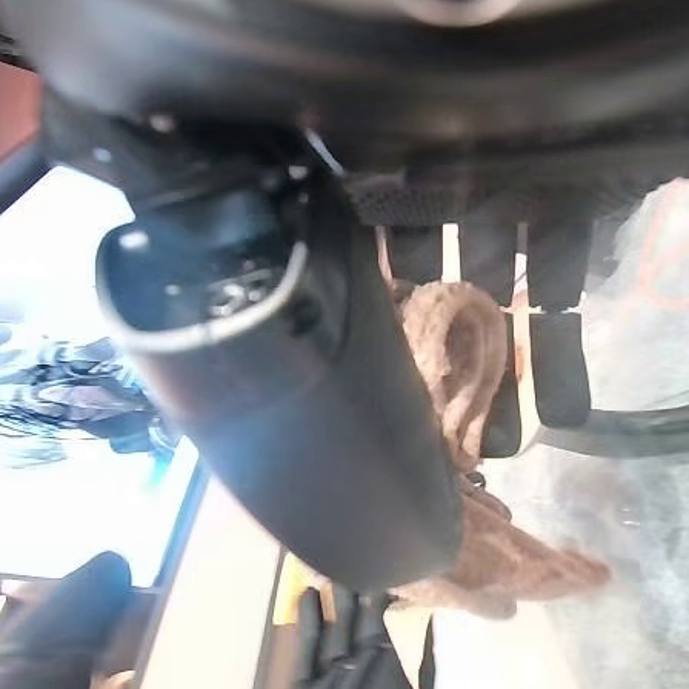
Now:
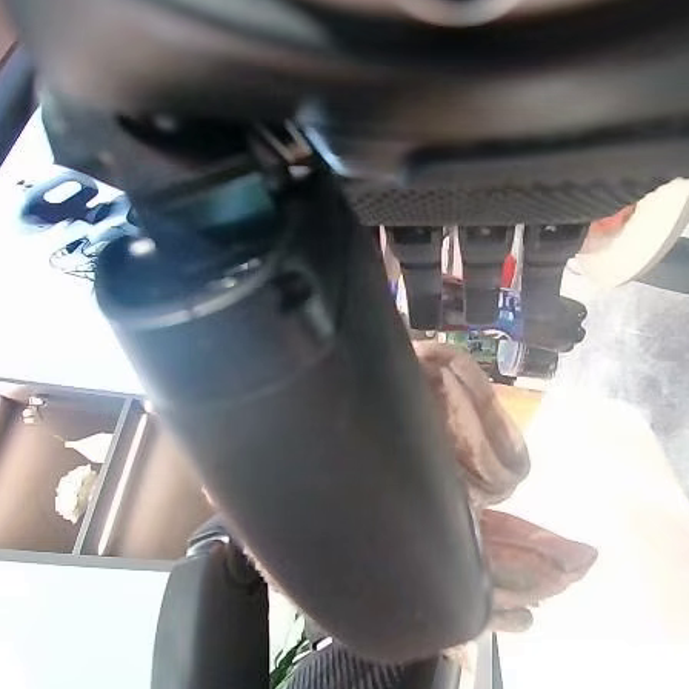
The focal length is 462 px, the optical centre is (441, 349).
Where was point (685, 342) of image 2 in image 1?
[594, 501]
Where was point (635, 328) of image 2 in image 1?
[551, 485]
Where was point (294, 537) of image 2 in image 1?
on the gripper
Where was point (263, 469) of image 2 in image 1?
on the gripper
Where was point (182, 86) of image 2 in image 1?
on the gripper
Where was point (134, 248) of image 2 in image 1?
on the gripper
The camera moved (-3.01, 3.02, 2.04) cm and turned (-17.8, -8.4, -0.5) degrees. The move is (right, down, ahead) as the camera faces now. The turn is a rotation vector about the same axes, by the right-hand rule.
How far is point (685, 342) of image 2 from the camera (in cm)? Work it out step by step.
Match in image 1: (594, 501)
Lens distortion: small
Corrected for the turn = (594, 501) rotated by (17.8, 8.4, 0.5) degrees = (663, 358)
Parallax in x = 663 - 685 = -22 px
Pixels from centre = 663 - 441 = 222 px
Depth = (focal length * move right - pixels from centre * move ahead) / parallax = (462 * (-3.01) - 222 * 2.04) / (-22) = (-1390.62 - 452.88) / (-22) = -1843.5 / (-22) = 83.8 cm
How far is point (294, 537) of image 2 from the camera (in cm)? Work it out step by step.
Match in image 1: it moves with the camera, so can't triangulate
Depth ~ 7.5 cm
